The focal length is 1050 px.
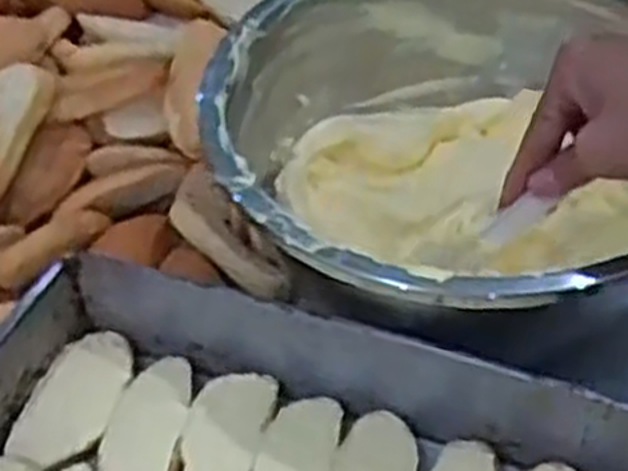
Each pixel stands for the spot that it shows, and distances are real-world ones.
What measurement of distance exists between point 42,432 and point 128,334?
70 mm

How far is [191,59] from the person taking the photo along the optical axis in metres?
0.659

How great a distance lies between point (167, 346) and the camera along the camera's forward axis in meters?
0.581

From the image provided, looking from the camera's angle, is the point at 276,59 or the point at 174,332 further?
the point at 276,59

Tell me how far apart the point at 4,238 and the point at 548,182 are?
29.8cm

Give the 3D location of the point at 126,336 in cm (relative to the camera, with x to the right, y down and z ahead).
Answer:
(-10.1, 5.5, 58.3)

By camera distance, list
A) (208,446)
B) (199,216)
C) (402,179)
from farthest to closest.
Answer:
(402,179)
(199,216)
(208,446)

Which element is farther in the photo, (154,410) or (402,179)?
(402,179)

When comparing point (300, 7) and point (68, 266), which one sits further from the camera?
point (300, 7)

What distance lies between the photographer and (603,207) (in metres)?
0.639

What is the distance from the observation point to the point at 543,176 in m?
0.503

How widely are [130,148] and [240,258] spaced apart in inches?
4.09

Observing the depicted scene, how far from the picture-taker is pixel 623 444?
482 millimetres

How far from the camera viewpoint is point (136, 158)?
65.6 centimetres

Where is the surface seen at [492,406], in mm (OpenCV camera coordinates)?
(88, 84, 506)

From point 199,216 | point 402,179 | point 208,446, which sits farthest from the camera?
point 402,179

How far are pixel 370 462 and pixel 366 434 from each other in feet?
0.052

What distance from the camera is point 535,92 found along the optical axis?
67.3 cm

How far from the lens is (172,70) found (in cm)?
66.7

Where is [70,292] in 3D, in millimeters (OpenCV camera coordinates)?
(-128, 31, 574)

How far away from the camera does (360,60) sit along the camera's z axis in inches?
26.87

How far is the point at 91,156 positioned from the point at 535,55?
28.8 cm

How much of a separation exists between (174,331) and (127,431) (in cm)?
5.9
